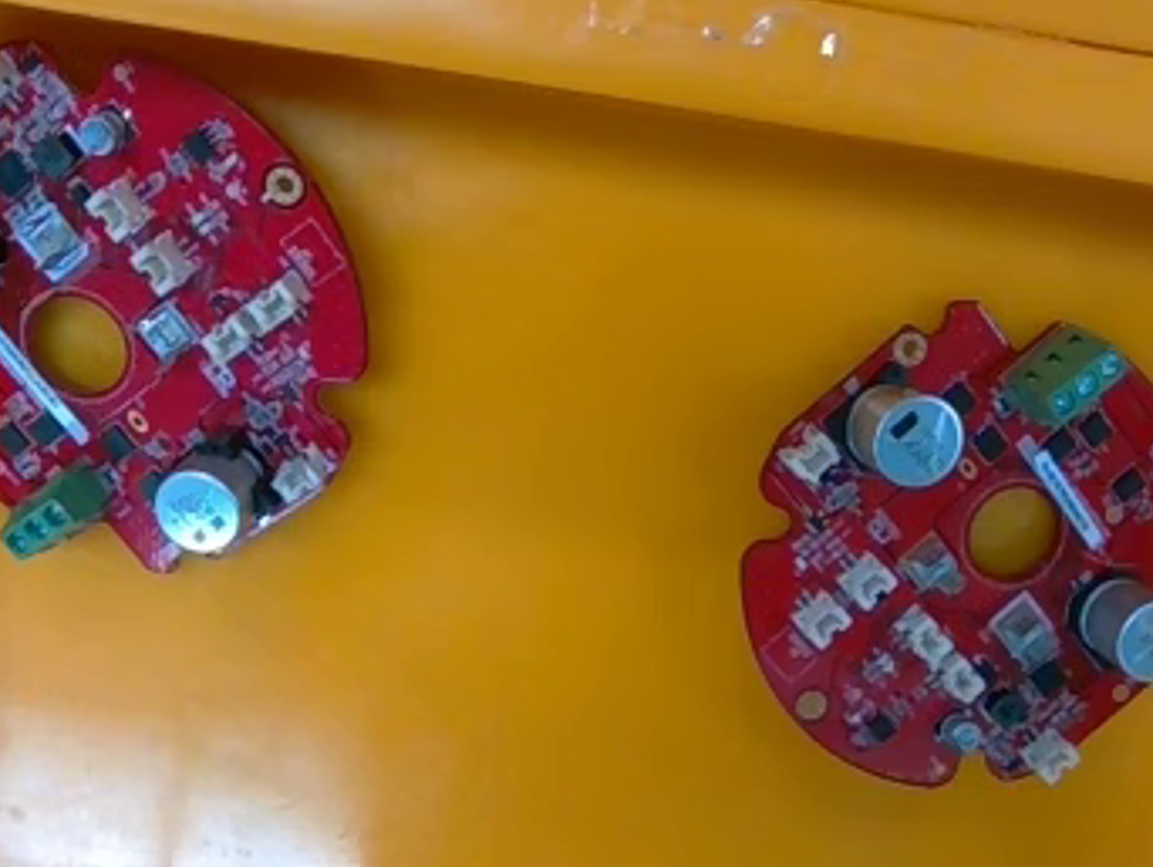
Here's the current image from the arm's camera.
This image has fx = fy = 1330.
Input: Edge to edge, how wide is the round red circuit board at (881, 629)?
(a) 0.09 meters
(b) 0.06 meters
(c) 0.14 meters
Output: (a)
